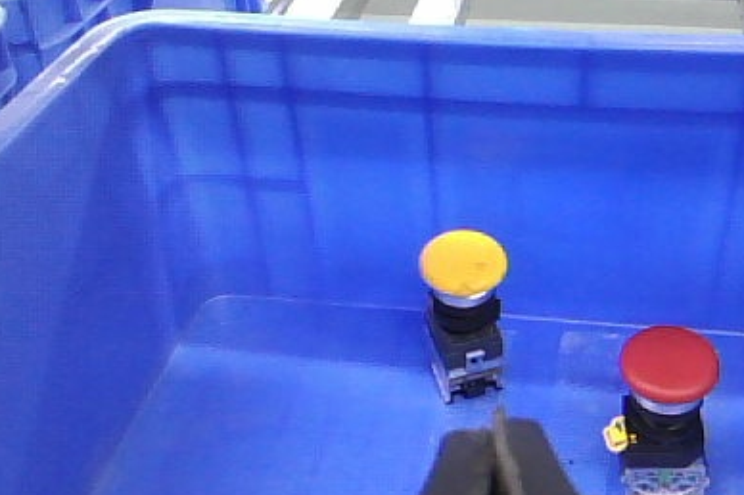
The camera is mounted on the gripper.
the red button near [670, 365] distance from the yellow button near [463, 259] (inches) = 4
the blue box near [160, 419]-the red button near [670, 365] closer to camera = red button
